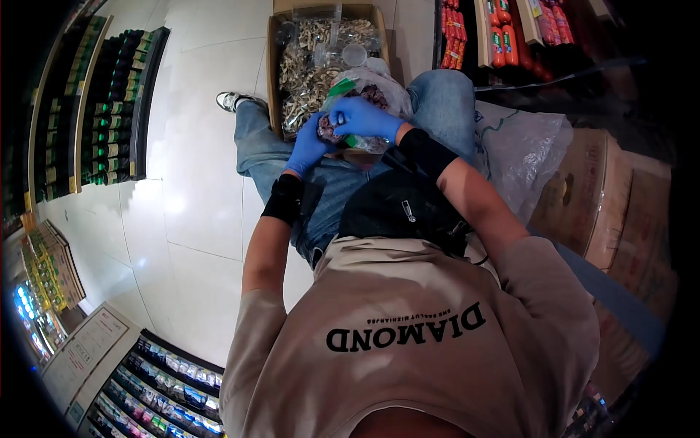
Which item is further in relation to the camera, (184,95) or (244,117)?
(184,95)

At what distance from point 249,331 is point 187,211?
1197 millimetres

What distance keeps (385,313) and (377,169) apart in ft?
1.028

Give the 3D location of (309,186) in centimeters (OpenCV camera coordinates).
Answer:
(-7.2, -7.3, 48.6)

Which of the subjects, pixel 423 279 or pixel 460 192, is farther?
pixel 460 192

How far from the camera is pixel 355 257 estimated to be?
364 mm

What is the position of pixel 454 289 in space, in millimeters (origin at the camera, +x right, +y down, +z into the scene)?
(135, 85, 238)

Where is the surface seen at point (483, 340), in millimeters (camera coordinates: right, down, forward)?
(134, 115, 160)

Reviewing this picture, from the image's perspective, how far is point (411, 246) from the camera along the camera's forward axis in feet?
1.099

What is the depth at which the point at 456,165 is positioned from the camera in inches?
13.68

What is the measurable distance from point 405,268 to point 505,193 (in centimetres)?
26.5

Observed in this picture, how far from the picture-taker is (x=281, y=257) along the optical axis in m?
0.411

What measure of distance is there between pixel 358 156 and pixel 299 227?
56.3 centimetres

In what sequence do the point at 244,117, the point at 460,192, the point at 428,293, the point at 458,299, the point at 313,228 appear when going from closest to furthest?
the point at 458,299 < the point at 428,293 < the point at 460,192 < the point at 313,228 < the point at 244,117

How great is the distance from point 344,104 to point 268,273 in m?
0.372

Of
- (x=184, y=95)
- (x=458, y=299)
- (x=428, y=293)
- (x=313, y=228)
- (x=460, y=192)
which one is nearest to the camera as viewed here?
(x=458, y=299)

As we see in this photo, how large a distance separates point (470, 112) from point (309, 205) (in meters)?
0.428

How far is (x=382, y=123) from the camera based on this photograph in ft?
1.323

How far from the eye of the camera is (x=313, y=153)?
1.626 ft

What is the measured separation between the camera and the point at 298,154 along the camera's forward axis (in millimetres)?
488

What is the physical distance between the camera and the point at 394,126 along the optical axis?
391 millimetres

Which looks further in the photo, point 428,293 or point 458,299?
point 428,293

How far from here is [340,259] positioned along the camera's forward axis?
378 mm
